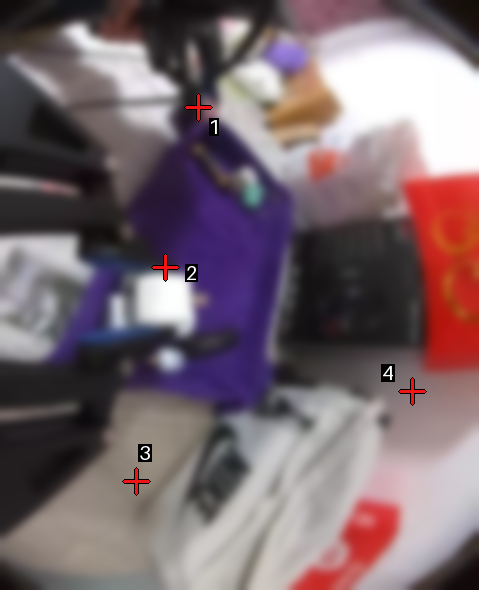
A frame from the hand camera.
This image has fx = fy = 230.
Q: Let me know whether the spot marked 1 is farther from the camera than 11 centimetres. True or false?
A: true
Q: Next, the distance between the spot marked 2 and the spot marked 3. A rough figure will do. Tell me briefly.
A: Straight line: 24 centimetres.
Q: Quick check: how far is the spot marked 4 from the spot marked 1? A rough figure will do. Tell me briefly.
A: 46 centimetres
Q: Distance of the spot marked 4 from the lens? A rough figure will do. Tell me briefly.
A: Somewhere near 25 centimetres.
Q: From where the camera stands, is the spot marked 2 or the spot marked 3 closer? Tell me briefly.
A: The spot marked 2 is closer.
